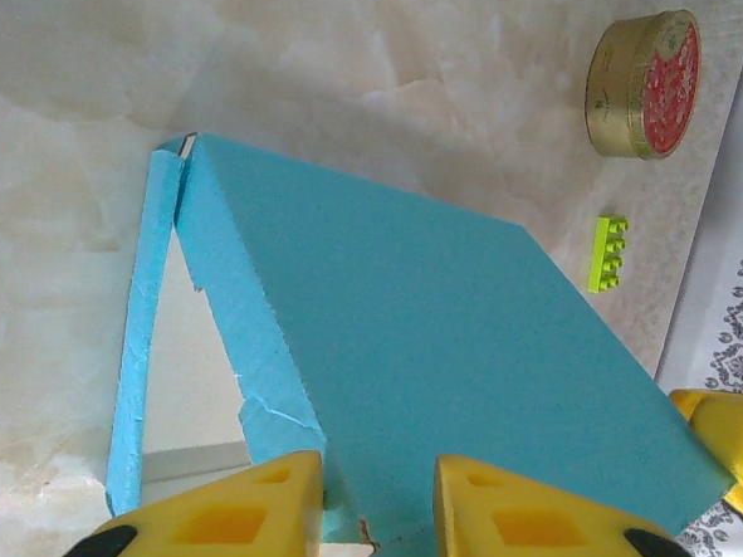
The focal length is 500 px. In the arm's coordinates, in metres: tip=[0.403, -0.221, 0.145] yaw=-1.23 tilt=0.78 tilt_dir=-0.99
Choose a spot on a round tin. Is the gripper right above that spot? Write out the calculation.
Round tin: at (644, 67)
Going straight down, the gripper lands at: (357, 463)
Gap right in the image ≈ 0.309 m
Gap up in the image ≈ 0.113 m
Image right, in the arm's axes = (cos(yaw), sin(yaw)) = (cos(-1.23), sin(-1.23)) = (0.334, -0.942)
Image up, in the arm's axes = (-sin(yaw), cos(yaw)) = (0.942, 0.334)
Move = gap right · image right + gap up · image up = 0.309 · (0.334, -0.942) + 0.113 · (0.942, 0.334) = (0.210, -0.253) m
Goal = tip + move = (0.403, -0.221) + (0.210, -0.253) = (0.613, -0.474) m
Length of the move = √(0.210² + (-0.253)²) = 0.329 m
Lined up (within 0.02 m)? 0.329 ≥ 0.02, so no
